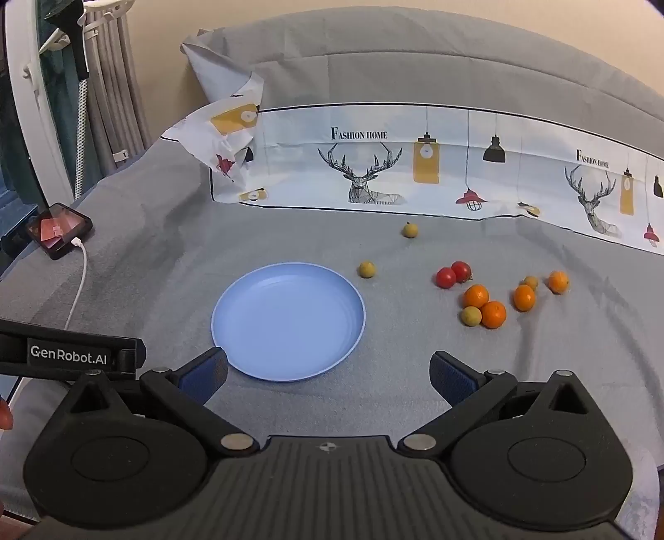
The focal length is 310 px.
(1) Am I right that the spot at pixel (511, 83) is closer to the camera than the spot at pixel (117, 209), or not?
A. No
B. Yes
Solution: A
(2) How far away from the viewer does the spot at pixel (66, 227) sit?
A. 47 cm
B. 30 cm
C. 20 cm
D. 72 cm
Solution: B
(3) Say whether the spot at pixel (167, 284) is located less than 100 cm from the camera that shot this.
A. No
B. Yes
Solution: B
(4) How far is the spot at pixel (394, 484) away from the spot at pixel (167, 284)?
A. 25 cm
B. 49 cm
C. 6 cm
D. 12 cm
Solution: B
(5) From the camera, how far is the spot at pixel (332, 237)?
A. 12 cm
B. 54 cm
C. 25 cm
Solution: B
